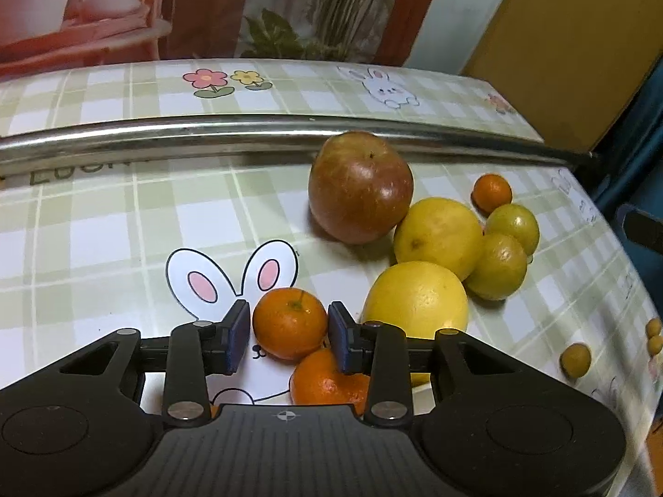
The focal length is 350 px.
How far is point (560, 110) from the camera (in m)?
0.456
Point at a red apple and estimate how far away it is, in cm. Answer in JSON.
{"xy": [361, 188], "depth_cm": 17.5}
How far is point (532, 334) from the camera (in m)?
0.207
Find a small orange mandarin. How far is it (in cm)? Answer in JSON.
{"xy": [290, 323], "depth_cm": 14.2}
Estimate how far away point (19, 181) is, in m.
0.175
